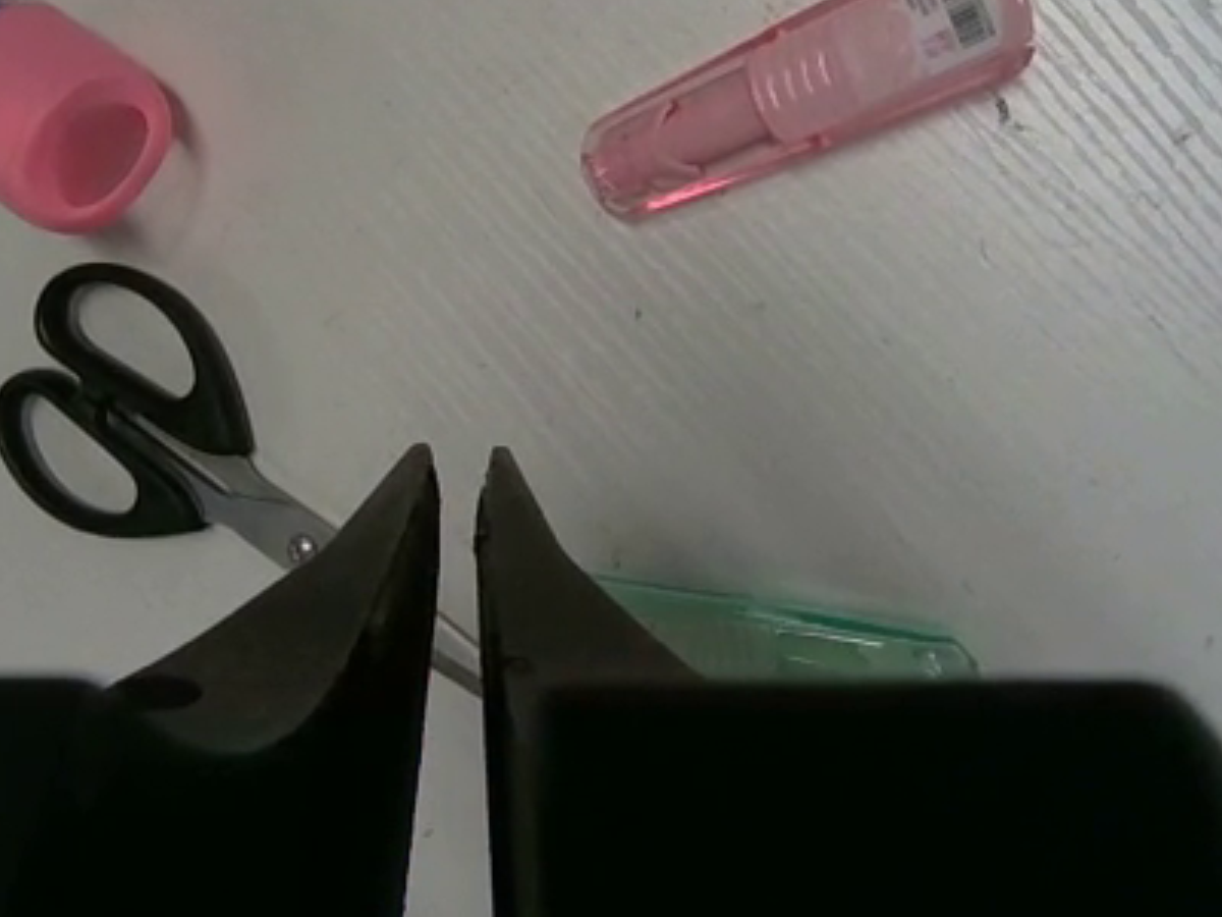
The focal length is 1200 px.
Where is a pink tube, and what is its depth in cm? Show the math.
Location: (814, 81)
Edge pixels: (776, 22), (837, 148)
Size in the image = √((837 - 776)² + (148 - 22)²) = 140 px
Real size ≈ 2.6 cm
Distance from the camera = focal length × real size / size in the image = 1200 × 2.6 / 140 = 22.3 cm
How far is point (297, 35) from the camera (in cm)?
26.6
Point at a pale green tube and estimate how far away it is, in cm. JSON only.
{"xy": [783, 631], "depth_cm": 23.4}
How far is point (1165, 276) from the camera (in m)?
0.212
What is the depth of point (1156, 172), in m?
0.211
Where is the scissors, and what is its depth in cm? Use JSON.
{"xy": [126, 417], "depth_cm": 28.4}
